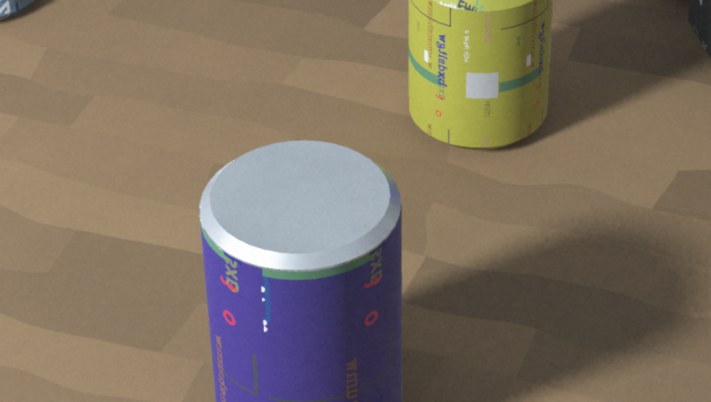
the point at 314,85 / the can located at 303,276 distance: 27.7 centimetres.
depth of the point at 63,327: 84.2 centimetres.
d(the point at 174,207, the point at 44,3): 18.5 centimetres.
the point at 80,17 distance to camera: 102.3 centimetres.
